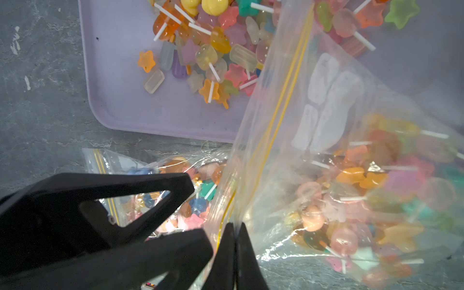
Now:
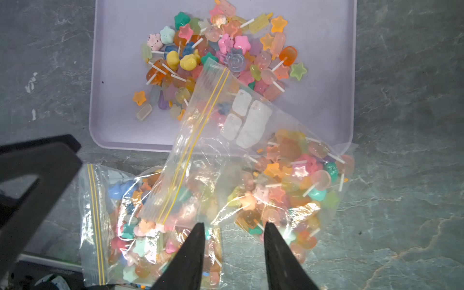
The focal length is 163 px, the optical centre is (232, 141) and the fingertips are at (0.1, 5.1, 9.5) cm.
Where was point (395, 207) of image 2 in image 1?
out of view
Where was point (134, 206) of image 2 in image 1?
[153, 200]
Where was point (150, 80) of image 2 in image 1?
[159, 33]
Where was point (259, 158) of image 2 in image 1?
[333, 160]
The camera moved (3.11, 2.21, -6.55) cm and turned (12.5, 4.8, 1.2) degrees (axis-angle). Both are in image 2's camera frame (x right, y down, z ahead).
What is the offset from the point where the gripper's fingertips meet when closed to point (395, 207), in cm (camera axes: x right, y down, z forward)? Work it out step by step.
In image 1: out of view, so can't triangulate
Depth ≈ 20.9 cm
Right of the camera ≈ 21.0 cm
Down from the camera ≈ 7.9 cm
From the fingertips = (right, down, depth) - fingertips = (21.0, 7.9, 20.9) - (0.1, 5.1, 9.5) = (20.9, 2.8, 11.4) cm
Is that point where the fingertips would close? no
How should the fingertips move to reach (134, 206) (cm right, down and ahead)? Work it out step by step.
In image 1: (153, 200)
Lens distortion: small
With the camera's turn undone = (153, 200) rotated by (-12.5, -4.8, -1.2) degrees = (126, 251)
Parallax in y = 251 - 206 = 45 px
Pixels from centre = 251 - 141 = 110 px
Depth = (focal length × move down - pixels from centre × move ahead) / parallax = (163 × 2.21 - 110 × (-6.55)) / 45 = (360.23 - (-720.5)) / 45 = 1080.73 / 45 = 24.0 cm
Right of the camera ≈ -14.5 cm
Down from the camera ≈ 9.0 cm
From the fingertips = (right, down, depth) - fingertips = (-14.5, 9.0, 24.0) - (0.1, 5.1, 9.5) = (-14.6, 3.9, 14.5) cm
Is that point where the fingertips would close? no
